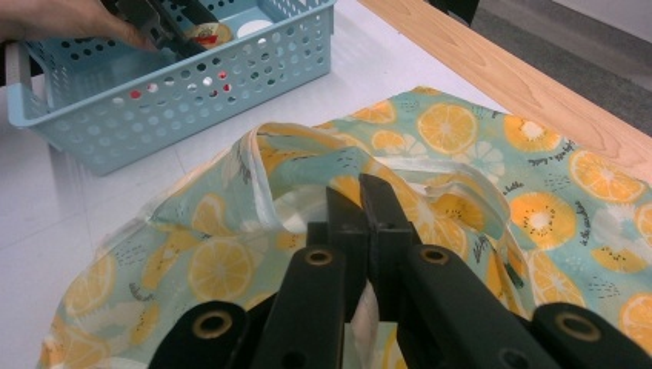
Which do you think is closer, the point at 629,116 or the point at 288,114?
the point at 288,114

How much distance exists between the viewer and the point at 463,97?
34.5cm

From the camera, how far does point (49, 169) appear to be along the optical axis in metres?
0.34

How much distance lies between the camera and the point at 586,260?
0.772 ft

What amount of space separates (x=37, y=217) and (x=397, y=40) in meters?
0.42

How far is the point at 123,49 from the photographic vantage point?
42.5 cm

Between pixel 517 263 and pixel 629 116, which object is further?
pixel 629 116

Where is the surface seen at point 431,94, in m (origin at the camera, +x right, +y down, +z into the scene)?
(0.102, -0.086, 0.321)

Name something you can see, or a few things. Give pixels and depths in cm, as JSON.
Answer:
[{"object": "tin", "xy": [208, 33], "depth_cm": 40.4}, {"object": "bag", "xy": [475, 154], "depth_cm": 29.0}]

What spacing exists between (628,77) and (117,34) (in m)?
1.62

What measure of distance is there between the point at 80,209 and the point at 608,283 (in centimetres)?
42.5

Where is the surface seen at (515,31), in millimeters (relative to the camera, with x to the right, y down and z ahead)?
(824, -661, 1435)

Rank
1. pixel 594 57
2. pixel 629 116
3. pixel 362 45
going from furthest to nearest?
pixel 594 57 → pixel 629 116 → pixel 362 45

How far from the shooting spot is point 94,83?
0.40m

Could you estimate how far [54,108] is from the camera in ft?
1.05

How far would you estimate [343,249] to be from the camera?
82 mm

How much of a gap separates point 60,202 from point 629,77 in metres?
1.70

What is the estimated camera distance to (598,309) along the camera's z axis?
218 millimetres
